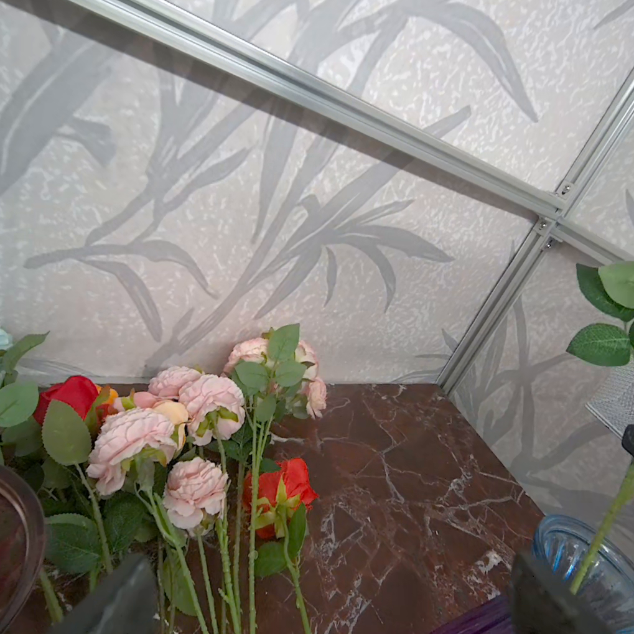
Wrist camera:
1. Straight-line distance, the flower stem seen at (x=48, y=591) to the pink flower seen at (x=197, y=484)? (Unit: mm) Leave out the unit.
128
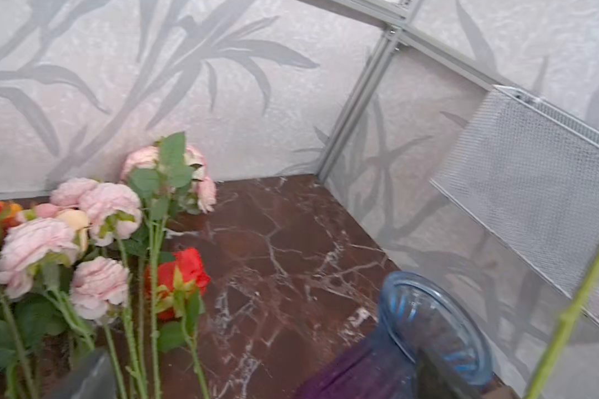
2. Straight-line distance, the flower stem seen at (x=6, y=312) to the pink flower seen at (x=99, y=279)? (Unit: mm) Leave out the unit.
83
